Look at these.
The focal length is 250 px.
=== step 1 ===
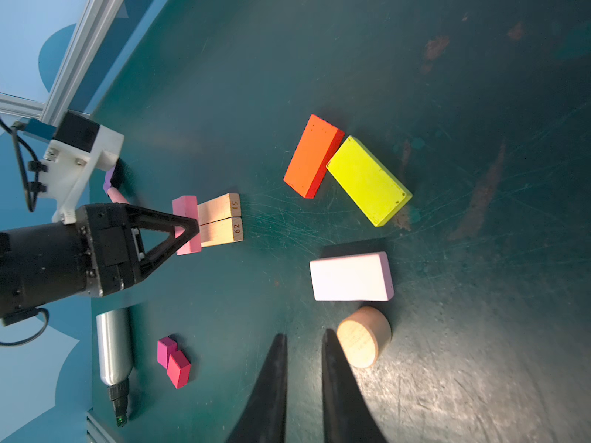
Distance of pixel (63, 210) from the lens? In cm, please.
18.8 centimeters
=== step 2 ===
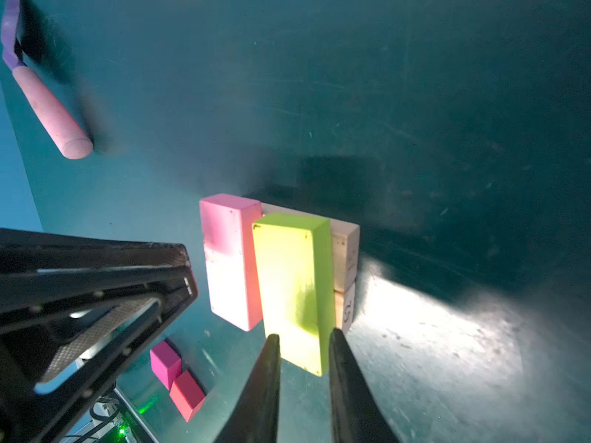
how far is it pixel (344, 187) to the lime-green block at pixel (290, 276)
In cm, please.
4.2 centimeters
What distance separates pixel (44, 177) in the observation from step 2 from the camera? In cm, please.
39.1 centimeters
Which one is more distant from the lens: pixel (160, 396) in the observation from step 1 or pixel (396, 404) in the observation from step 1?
pixel (160, 396) in the observation from step 1
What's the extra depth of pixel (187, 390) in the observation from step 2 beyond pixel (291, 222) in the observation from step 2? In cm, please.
14.6 centimeters
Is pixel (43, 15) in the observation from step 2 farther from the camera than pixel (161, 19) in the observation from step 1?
no
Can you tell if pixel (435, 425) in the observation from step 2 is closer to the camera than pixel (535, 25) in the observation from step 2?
no
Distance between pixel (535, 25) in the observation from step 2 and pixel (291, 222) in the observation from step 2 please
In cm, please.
9.0 centimeters
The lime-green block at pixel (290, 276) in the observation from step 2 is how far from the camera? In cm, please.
9.9 centimeters
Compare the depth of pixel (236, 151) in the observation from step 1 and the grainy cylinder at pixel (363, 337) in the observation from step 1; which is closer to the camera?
the grainy cylinder at pixel (363, 337) in the observation from step 1
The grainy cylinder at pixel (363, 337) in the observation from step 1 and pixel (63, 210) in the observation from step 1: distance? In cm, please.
23.2 centimeters
